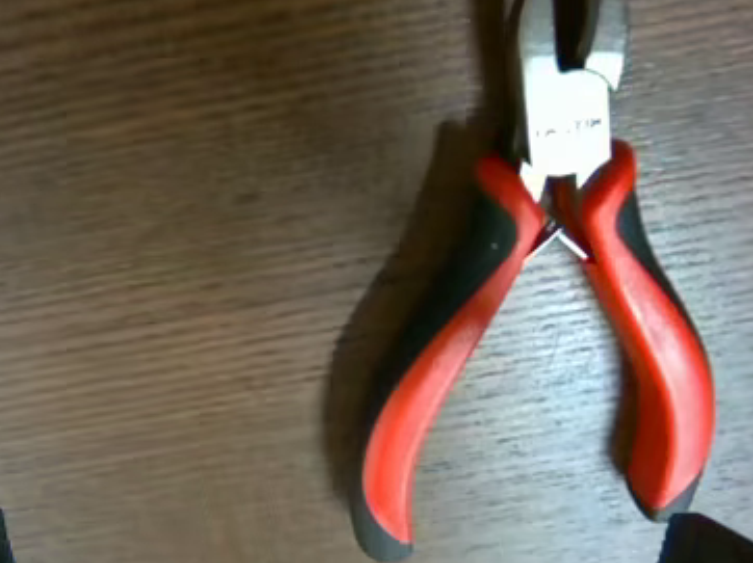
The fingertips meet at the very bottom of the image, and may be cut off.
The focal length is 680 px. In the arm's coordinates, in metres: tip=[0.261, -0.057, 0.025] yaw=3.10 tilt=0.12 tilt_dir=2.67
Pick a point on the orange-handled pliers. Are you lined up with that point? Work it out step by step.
Orange-handled pliers: pixel (556, 188)
Spot straight below the gripper: (305, 387)
Error right in the picture ≈ 0.040 m
Error up in the picture ≈ 0.040 m
Picture right, in the arm's axes = (cos(yaw), sin(yaw)) = (cos(3.10), sin(3.10)) = (-0.999, 0.042)
Picture up, in the arm's axes = (-sin(yaw), cos(yaw)) = (-0.042, -0.999)
Move = error right × picture right + error up × picture up = 0.040 × (-0.999, 0.042) + 0.040 × (-0.042, -0.999) = (-0.042, -0.038) m
Goal = tip + move = (0.261, -0.057) + (-0.042, -0.038) = (0.219, -0.095) m
Length of the move = √((-0.042)² + (-0.038)²) = 0.057 m
Lined up (within 0.02 m)? 0.057 ≥ 0.02, so no
